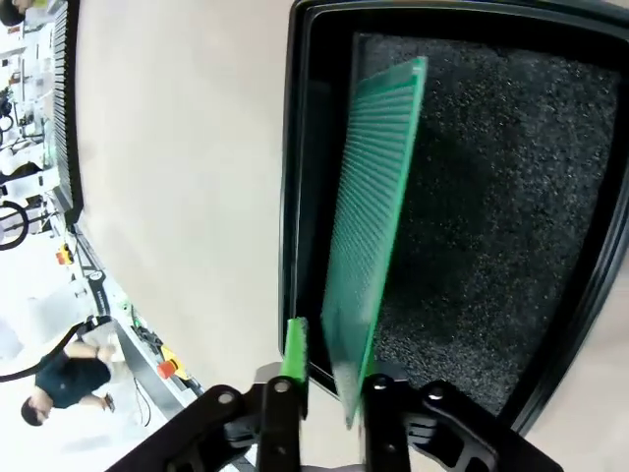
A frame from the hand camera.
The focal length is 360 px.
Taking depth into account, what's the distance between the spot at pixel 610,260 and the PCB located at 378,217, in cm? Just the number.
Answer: 8.3
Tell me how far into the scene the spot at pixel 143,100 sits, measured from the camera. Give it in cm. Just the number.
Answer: 30.0
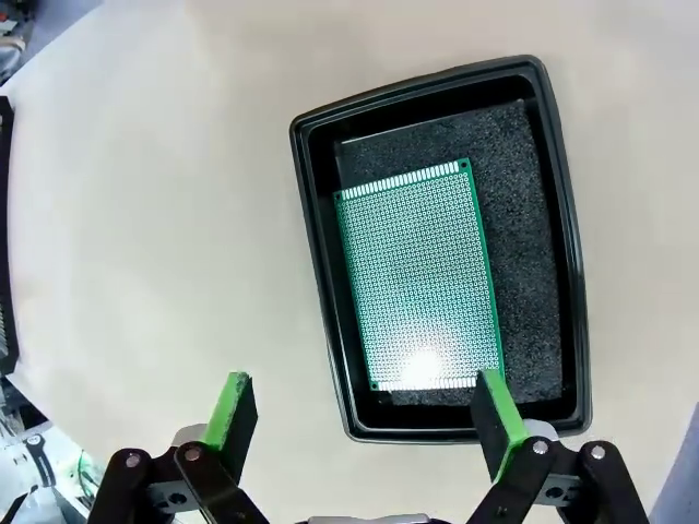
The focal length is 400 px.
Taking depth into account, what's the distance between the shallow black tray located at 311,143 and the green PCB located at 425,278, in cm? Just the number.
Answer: 9.8
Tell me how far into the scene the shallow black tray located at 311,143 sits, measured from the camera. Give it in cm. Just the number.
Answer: 21.1
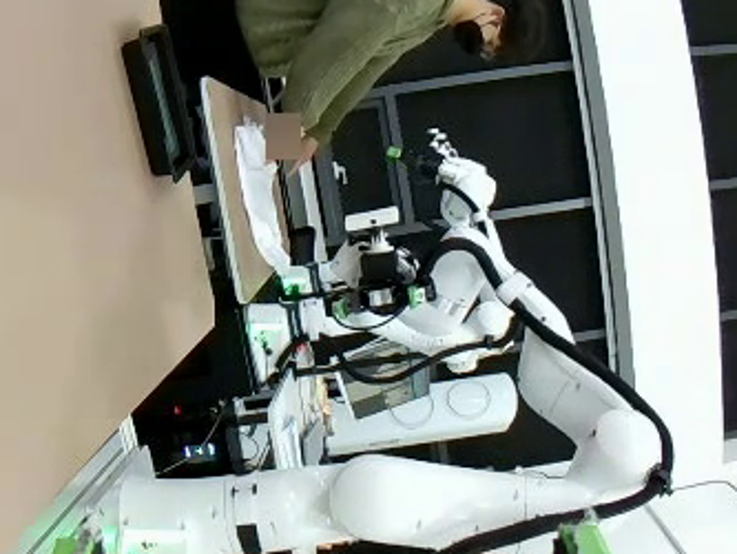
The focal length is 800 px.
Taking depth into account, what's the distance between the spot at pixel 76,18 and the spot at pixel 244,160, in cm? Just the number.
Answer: 158.0
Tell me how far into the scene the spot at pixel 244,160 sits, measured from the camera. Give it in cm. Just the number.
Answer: 230.5
